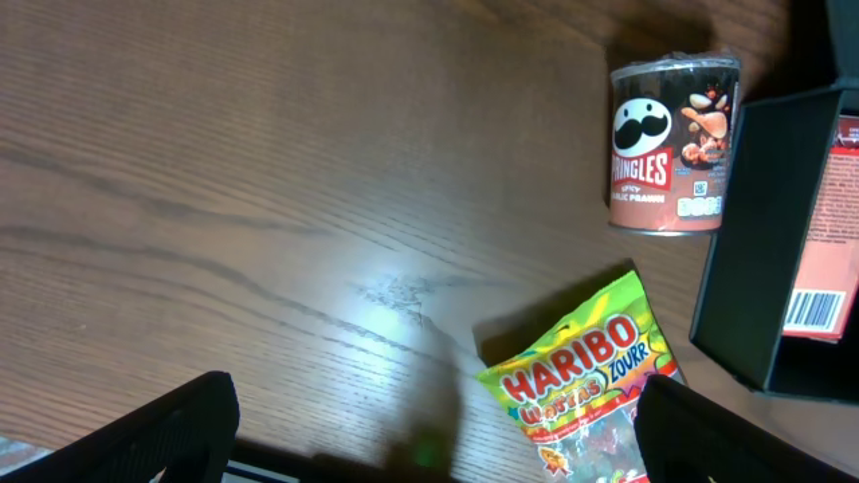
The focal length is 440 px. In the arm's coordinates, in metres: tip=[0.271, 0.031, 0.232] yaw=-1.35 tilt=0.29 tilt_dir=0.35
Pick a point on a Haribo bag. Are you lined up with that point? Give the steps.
Haribo bag: at (568, 387)
Where the gripper would land: (443, 233)
Offset right in the image ≈ 0.096 m
Offset up in the image ≈ -0.111 m
Image right, in the arm's axes = (cos(yaw), sin(yaw)) = (cos(-1.35), sin(-1.35)) = (0.219, -0.976)
Image up, in the arm's axes = (-sin(yaw), cos(yaw)) = (0.976, 0.219)
Move = offset right × image right + offset up × image up = 0.096 × (0.219, -0.976) + (-0.111) × (0.976, 0.219) = (-0.087, -0.118) m
New position = tip + move = (0.271, 0.031) + (-0.087, -0.118) = (0.184, -0.087) m
Distance to move = √((-0.087)² + (-0.118)²) = 0.147 m
Lined up (within 0.02 m)? 0.147 ≥ 0.02, so no
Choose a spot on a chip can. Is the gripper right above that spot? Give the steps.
Chip can: at (678, 91)
Where the gripper would land: (443, 233)
Offset right in the image ≈ 0.133 m
Offset up in the image ≈ 0.094 m
Image right, in the arm's axes = (cos(yaw), sin(yaw)) = (cos(-1.35), sin(-1.35)) = (0.219, -0.976)
Image up, in the arm's axes = (-sin(yaw), cos(yaw)) = (0.976, 0.219)
Move = offset right × image right + offset up × image up = 0.133 × (0.219, -0.976) + 0.094 × (0.976, 0.219) = (0.121, -0.109) m
New position = tip + move = (0.271, 0.031) + (0.121, -0.109) = (0.392, -0.078) m
Distance to move = √(0.121² + (-0.109)²) = 0.163 m
Lined up (within 0.02 m)? 0.163 ≥ 0.02, so no
